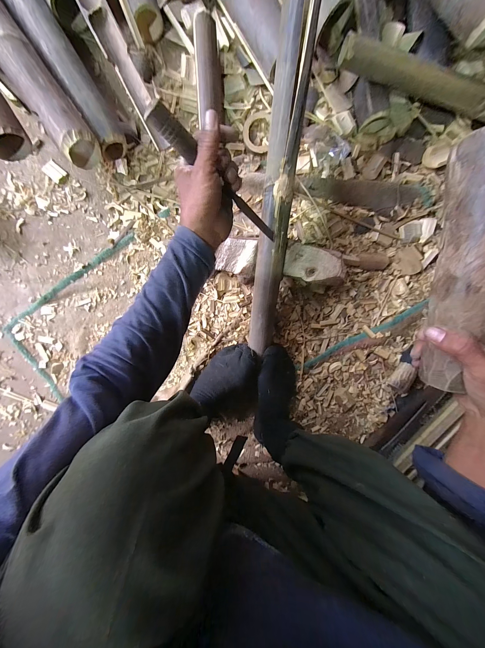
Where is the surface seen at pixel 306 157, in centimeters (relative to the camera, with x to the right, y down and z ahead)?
(13.6, -35.3, 48.4)

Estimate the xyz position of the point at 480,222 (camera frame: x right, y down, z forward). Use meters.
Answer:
(0.217, -0.092, 0.208)

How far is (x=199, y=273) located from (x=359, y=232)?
0.406m

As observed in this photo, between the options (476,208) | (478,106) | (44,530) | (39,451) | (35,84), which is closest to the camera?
(44,530)

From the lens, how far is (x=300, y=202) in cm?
50.0

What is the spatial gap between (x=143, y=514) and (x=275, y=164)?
46.3cm

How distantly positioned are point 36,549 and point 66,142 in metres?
0.516

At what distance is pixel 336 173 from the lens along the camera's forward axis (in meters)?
0.488

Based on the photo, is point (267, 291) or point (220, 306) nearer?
point (267, 291)

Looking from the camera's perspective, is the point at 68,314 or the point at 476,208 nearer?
the point at 476,208

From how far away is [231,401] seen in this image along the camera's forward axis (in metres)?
0.564

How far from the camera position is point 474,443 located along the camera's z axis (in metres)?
0.260

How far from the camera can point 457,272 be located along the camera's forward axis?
0.744ft

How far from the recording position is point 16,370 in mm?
544

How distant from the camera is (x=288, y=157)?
1.231 ft

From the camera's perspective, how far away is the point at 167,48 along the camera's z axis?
0.462 metres

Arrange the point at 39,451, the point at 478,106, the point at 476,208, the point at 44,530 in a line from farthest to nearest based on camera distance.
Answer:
the point at 478,106 > the point at 476,208 > the point at 39,451 > the point at 44,530

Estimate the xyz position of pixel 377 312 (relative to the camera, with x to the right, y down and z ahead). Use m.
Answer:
(0.319, -0.027, 0.540)

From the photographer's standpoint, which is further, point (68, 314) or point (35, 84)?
point (68, 314)

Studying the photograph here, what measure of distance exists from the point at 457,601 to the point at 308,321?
1.408ft

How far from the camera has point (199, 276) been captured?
1.022 feet

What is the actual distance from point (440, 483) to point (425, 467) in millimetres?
22

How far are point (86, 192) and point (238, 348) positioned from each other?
0.473 m
